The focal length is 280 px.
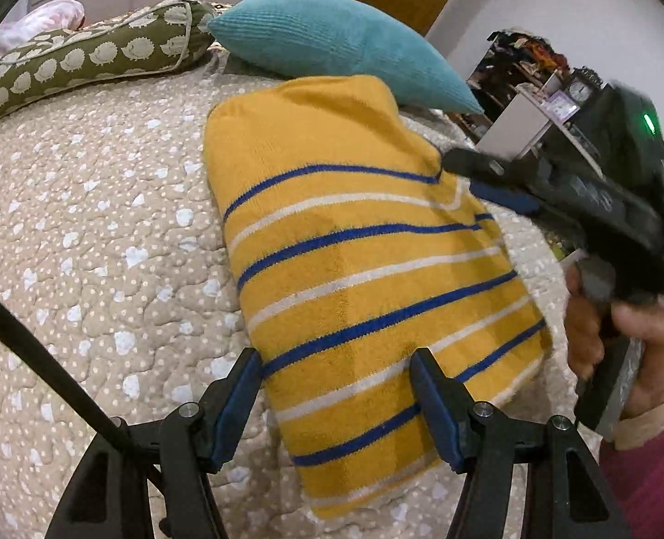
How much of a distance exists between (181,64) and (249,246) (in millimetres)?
340

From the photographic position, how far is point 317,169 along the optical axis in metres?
0.15

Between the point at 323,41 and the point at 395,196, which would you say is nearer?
the point at 395,196

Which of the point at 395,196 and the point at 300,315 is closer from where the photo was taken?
the point at 300,315

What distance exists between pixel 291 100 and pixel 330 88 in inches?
1.22

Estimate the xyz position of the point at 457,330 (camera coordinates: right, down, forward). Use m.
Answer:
(0.066, 0.032, 0.136)

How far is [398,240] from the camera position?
0.14 m

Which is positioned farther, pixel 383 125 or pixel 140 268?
pixel 383 125

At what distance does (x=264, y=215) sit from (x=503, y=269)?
16.2 cm

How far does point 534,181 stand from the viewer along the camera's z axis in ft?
0.38

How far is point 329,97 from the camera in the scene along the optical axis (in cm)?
18.1

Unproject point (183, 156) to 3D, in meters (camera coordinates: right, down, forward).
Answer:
(-0.132, -0.101, 0.213)

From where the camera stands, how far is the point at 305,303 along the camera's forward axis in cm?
12.0

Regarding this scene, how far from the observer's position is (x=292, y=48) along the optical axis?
0.878 feet

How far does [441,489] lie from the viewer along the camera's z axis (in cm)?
13.3

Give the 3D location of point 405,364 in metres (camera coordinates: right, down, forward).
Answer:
(0.033, 0.042, 0.117)

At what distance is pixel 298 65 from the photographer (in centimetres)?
29.8

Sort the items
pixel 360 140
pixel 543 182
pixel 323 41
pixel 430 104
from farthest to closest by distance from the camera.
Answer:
pixel 430 104
pixel 323 41
pixel 360 140
pixel 543 182

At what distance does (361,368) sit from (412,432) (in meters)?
0.04

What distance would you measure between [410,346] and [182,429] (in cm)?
9.8

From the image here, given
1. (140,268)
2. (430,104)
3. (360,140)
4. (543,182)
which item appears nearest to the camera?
(543,182)

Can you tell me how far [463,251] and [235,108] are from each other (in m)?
0.19

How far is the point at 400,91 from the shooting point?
1.150 feet
